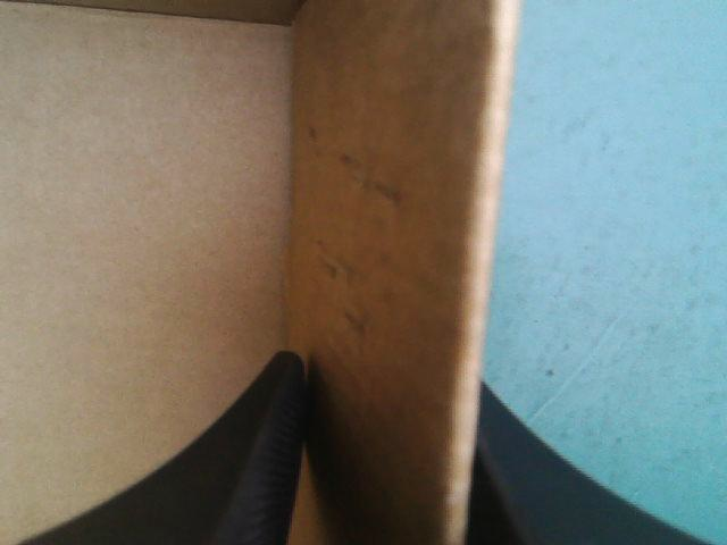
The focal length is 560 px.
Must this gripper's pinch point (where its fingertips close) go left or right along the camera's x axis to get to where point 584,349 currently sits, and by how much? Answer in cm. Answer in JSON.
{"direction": "right", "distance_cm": 6.4}

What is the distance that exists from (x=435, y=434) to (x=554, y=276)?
10.4 centimetres

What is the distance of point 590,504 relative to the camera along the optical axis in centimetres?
6.8

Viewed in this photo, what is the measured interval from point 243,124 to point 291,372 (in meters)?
0.08

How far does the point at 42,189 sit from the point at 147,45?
4.8 cm

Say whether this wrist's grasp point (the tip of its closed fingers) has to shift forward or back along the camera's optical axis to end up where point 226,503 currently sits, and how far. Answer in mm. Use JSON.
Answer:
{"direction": "back", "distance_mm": 56}

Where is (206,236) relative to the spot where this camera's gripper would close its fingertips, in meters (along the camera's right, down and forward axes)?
(-0.045, -0.035, 0.034)

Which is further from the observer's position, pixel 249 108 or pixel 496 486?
pixel 249 108

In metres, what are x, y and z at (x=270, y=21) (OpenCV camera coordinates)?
(-0.024, -0.059, 0.147)

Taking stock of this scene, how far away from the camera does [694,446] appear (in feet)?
0.57

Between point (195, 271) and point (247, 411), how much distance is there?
0.07 meters

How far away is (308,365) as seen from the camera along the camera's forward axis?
0.426ft

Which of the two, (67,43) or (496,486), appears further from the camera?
(67,43)

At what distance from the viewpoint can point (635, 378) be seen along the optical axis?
0.555 feet

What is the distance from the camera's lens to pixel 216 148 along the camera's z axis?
6.03 inches

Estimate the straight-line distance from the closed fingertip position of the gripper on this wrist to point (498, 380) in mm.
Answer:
60

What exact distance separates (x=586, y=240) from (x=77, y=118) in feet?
0.47

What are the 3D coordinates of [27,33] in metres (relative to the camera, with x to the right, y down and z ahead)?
(-0.087, -0.055, 0.147)

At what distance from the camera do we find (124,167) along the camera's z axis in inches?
6.00

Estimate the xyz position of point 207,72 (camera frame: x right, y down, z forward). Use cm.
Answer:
(-4.1, -4.6, 15.0)

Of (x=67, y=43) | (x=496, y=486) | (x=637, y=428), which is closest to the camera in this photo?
(x=496, y=486)

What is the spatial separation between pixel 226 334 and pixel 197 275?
0.062 ft

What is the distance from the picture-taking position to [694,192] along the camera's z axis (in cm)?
16.3

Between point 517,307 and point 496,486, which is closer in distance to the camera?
point 496,486

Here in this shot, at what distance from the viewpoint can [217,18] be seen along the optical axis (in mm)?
148

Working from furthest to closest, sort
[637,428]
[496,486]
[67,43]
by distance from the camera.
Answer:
[637,428]
[67,43]
[496,486]

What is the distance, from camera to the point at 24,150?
0.15 m
